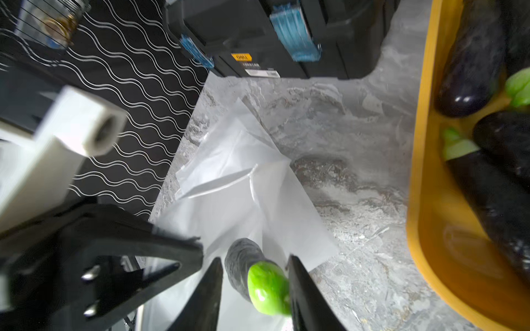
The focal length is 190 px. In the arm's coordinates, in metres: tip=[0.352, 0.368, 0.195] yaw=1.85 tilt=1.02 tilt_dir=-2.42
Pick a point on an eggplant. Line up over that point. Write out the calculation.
Eggplant: at (268, 286)
Where the gripper would land: (341, 258)
Gap right in the picture: about 0.009 m (as if seen from straight overhead; perspective puts the point's pixel left of the landing spot)
Gap up in the picture: about -0.007 m
Picture right, in the arm's axes = (cos(yaw), sin(yaw)) = (cos(1.85), sin(1.85)) = (-0.276, 0.961)
Picture up, in the arm's axes = (-sin(yaw), cos(yaw)) = (-0.961, -0.276)
Move = gap right * picture right + gap up * picture up = 0.009 * (-0.276, 0.961) + (-0.007) * (-0.961, -0.276) = (0.004, 0.011) m
Goal = tip + move = (0.352, 0.368) + (0.004, 0.011) = (0.356, 0.379) m
Length of the move = sqrt(0.004^2 + 0.011^2) = 0.012 m
Lined up already (within 0.02 m)? 0.012 < 0.02, so yes
